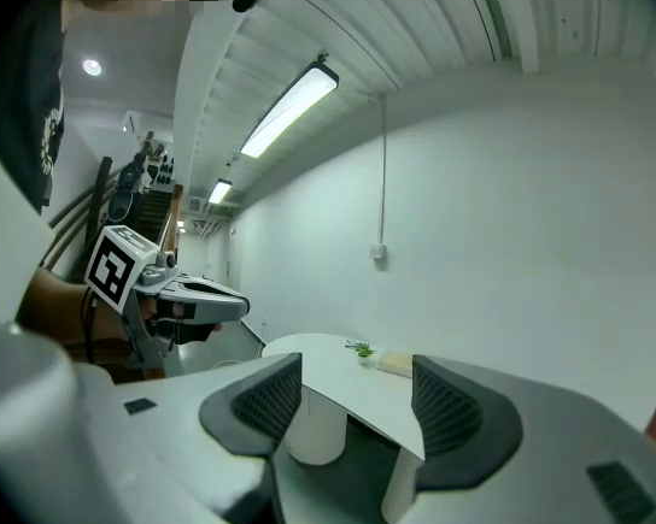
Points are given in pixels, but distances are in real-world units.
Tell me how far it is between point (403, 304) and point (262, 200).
approx. 2.742 m
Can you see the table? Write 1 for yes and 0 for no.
1
